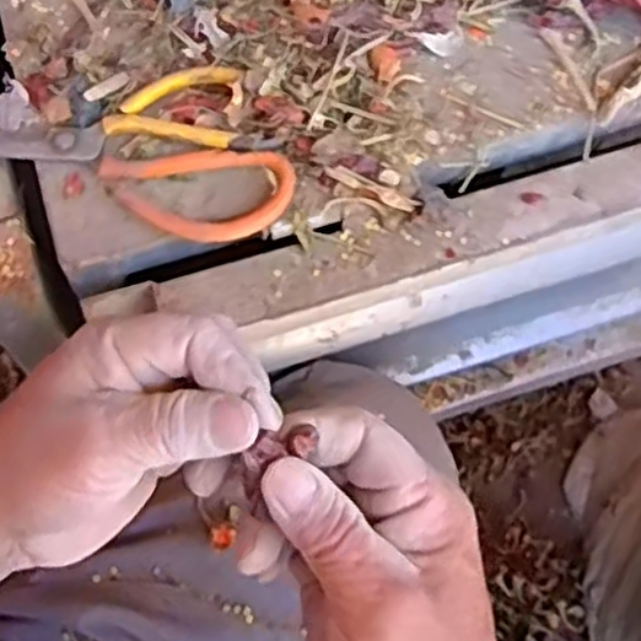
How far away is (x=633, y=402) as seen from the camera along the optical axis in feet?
3.440

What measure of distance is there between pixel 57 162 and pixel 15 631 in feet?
0.841

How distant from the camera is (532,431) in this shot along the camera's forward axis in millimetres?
1021

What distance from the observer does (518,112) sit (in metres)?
0.473

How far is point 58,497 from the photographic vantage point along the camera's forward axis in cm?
30.7

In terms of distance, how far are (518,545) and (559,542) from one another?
4.1 cm

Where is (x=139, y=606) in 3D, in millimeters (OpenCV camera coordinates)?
(-101, 150, 482)

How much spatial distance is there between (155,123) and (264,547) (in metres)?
0.220

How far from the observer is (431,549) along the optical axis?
0.327 m

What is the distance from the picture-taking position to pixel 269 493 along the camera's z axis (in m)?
0.316

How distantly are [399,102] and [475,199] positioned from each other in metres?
0.066

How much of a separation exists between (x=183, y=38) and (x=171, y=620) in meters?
0.316

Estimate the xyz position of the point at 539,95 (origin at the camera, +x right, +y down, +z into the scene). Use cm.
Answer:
(11.9, -12.7, 47.8)

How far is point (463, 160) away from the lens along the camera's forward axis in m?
0.462

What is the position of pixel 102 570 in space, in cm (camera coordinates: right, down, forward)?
(-12.4, 13.6, 49.1)

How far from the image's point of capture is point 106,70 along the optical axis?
43.3 centimetres

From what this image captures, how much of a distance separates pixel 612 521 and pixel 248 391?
0.734m

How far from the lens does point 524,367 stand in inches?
28.73
